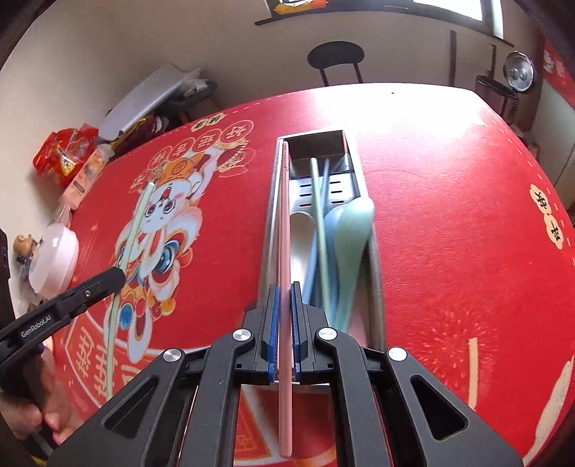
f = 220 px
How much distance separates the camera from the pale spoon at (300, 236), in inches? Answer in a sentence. In this image, the depth of the pale spoon at (300, 236) is roughly 8.6 inches.
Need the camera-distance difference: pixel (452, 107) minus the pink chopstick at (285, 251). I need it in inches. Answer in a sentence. Along the optical axis, pixel (452, 107) is offset behind the pink chopstick at (285, 251) by 6.2 inches.
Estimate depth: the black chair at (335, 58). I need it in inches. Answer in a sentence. The picture puts the black chair at (335, 58) at a depth of 26.1 inches.
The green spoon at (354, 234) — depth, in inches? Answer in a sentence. The picture puts the green spoon at (354, 234) at a depth of 6.7 inches.
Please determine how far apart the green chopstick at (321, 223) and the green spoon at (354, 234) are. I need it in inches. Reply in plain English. Straight-line distance, the green chopstick at (321, 223) to the green spoon at (354, 234): 1.8 inches.
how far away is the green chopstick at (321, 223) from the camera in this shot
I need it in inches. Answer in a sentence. The scene depth at the green chopstick at (321, 223) is 8.3 inches.
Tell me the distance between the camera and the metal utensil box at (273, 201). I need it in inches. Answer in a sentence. From the viewpoint of this photo, the metal utensil box at (273, 201) is 8.7 inches away.
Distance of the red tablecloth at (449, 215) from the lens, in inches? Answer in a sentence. The red tablecloth at (449, 215) sits 7.8 inches from the camera.
